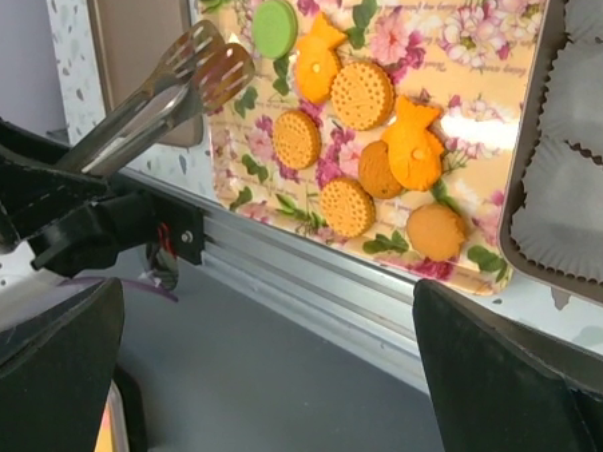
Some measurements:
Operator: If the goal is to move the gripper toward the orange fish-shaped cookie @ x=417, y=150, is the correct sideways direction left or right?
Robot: Right
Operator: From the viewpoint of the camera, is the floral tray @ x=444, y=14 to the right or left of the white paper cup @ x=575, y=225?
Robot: Left
